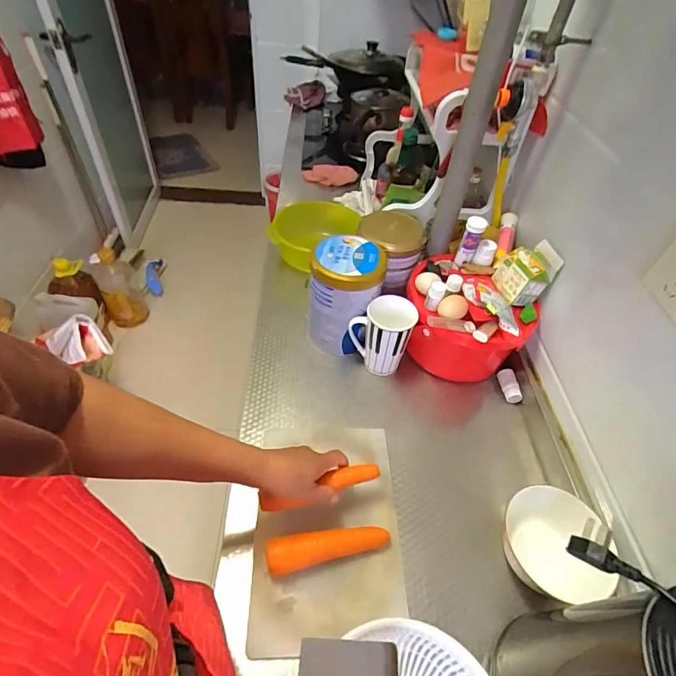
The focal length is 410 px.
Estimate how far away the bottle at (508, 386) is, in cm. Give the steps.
Opposite edges: (502, 369), (516, 404)
Physical size: about 6.9 cm
Size in the image = sqrt((516 - 502)^2 + (404 - 369)^2) = 38 px
Distance = focal length * physical size / size in the image = 410 * 6.9 / 38 = 74.4 cm
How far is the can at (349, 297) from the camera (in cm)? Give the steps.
Opposite edges: (351, 234), (342, 355)
Physical size: about 22.2 cm
Size in the image = sqrt((351 - 342)^2 + (355 - 234)^2) = 121 px
Distance = focal length * physical size / size in the image = 410 * 22.2 / 121 = 75.2 cm
